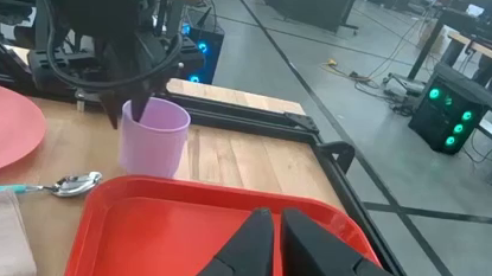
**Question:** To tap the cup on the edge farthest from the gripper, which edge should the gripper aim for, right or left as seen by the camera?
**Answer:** Left.

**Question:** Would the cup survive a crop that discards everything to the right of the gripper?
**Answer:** Yes.

